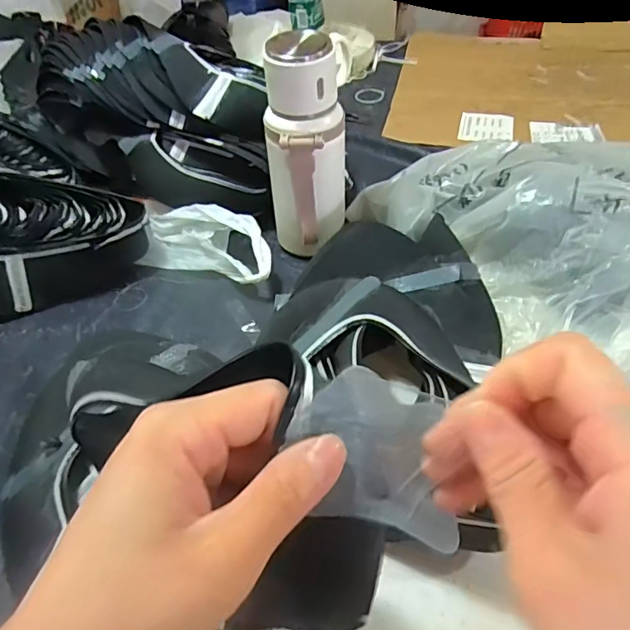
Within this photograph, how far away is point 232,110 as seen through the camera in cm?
58.0

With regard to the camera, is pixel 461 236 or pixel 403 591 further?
pixel 461 236

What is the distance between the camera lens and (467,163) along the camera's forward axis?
53.1 centimetres

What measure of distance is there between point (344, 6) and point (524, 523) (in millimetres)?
1961

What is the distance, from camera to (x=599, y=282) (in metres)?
0.408

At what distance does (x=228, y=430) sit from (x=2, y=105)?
104.3 cm

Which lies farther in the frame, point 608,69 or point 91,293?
point 608,69

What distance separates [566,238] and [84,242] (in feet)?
1.536

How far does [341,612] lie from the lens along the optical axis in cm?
20.7

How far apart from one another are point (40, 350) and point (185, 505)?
420 mm

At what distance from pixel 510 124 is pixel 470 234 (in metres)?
0.375

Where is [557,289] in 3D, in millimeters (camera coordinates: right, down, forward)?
(208, -22, 429)

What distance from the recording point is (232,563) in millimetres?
148

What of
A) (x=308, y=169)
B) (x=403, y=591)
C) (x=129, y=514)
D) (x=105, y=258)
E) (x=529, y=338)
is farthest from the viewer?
(x=105, y=258)

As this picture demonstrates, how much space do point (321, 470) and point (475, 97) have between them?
83.1cm

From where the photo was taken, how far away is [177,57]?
57.3 centimetres

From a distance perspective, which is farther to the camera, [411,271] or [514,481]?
[411,271]

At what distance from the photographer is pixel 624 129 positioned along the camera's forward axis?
72.1 centimetres

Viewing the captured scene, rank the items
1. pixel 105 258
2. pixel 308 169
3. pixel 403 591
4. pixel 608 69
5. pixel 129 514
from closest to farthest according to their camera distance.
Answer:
1. pixel 129 514
2. pixel 403 591
3. pixel 308 169
4. pixel 105 258
5. pixel 608 69

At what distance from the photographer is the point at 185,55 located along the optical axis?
578 mm

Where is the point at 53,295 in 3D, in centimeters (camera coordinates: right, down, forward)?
(-27.8, -2.1, 53.3)

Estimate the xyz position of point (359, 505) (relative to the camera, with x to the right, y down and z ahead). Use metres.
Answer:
(0.016, 0.069, 0.181)

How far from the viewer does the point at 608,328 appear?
40.5 cm
